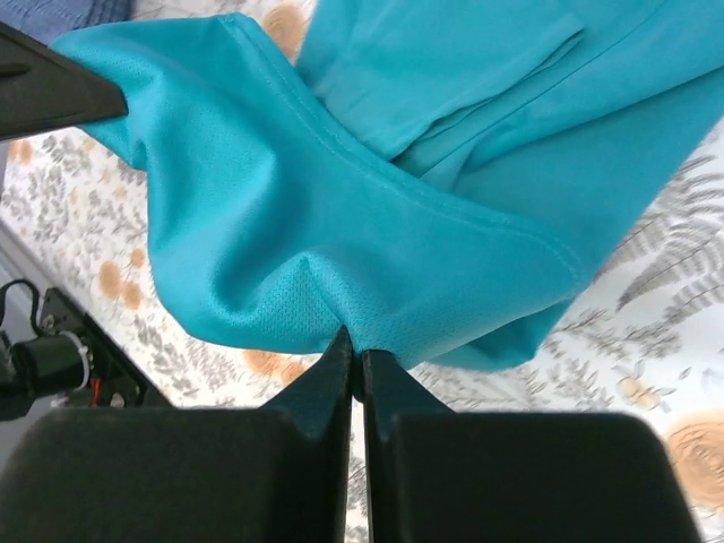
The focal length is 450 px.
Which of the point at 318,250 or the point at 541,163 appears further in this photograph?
the point at 541,163

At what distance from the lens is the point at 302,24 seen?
0.31m

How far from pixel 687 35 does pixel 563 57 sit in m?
0.05

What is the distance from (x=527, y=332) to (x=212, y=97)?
0.19 m

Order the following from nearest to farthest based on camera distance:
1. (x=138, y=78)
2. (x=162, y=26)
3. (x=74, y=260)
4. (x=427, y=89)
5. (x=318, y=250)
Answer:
(x=318, y=250) < (x=138, y=78) < (x=162, y=26) < (x=427, y=89) < (x=74, y=260)

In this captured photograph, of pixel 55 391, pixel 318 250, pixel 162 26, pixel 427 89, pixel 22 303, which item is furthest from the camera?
pixel 22 303

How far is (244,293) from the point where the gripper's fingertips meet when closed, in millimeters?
44

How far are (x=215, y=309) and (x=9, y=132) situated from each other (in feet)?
0.38

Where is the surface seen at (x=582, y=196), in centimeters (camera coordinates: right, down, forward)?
(11.0, -4.0, 22.1)

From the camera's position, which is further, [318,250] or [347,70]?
[347,70]

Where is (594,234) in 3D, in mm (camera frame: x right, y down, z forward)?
(115, -21, 220)

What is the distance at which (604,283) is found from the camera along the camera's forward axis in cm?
22.7

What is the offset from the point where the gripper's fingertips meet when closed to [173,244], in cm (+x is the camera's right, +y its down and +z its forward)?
(-7.6, -3.2, 3.3)

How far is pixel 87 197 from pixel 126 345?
0.536ft

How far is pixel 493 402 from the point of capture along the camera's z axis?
0.861 feet

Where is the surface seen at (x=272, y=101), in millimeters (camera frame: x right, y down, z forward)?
(-46, -89, 226)

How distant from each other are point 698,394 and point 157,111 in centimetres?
27.9

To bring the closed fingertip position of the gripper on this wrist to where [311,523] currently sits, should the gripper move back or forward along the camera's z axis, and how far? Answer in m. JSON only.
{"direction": "back", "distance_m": 0.094}

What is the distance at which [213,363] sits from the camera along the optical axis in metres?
0.39

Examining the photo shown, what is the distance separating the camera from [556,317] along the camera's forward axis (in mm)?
235

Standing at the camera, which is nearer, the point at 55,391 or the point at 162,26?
the point at 162,26

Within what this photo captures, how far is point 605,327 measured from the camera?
22.9 centimetres

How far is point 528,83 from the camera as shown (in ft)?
0.73

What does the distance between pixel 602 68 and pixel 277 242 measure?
0.17 metres

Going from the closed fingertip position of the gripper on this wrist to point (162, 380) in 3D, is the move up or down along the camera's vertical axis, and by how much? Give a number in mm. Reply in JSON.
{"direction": "down", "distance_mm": 81}

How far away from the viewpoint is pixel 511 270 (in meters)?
0.17

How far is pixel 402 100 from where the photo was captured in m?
0.26
